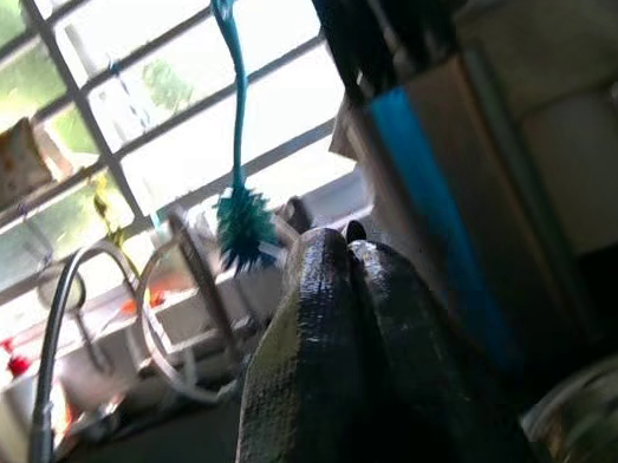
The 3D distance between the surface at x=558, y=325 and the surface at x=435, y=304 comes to 31.6 centimetres.
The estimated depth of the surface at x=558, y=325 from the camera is 33.6 centimetres.
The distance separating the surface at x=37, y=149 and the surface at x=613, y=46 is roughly 71.7 centimetres.
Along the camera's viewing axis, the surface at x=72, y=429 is 67.1 centimetres out.
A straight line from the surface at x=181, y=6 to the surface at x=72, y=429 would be 63.6 centimetres long.
